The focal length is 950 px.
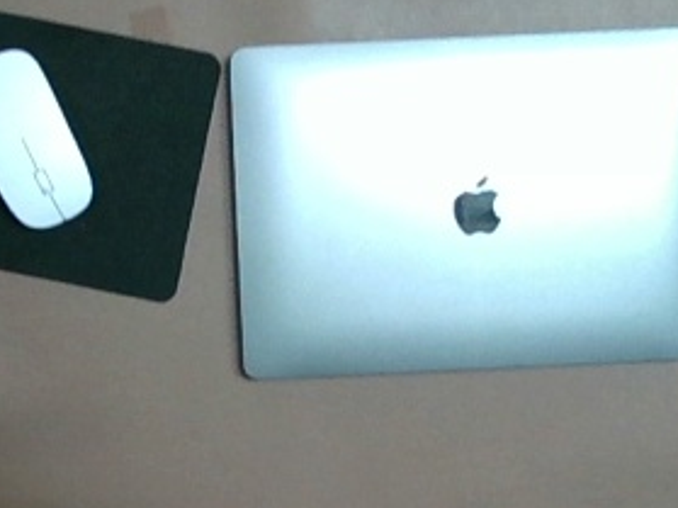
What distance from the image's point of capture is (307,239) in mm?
608

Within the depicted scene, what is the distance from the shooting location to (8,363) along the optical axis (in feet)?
1.94

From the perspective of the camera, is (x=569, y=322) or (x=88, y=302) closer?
(x=88, y=302)

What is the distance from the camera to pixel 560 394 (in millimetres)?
643

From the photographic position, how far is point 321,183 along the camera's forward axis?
60.7 centimetres

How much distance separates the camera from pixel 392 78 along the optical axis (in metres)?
0.61

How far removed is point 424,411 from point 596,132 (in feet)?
0.69

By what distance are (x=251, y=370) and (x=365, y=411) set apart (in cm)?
8.1

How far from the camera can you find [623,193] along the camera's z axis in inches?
25.02

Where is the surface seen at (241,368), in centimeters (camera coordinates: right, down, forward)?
(-6.4, 7.5, 61.2)

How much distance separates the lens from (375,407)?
62.6 cm

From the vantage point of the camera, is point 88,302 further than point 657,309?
No

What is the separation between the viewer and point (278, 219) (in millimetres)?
605

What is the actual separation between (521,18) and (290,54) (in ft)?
0.49

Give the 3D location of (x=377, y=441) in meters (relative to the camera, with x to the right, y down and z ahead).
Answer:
(0.024, 0.124, 0.627)

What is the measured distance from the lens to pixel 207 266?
1.990 ft

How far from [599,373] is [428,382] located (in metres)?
0.11

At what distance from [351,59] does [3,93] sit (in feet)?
0.72

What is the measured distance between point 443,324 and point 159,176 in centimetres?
20.6

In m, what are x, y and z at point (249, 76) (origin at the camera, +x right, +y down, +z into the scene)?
(-0.058, -0.111, 0.598)
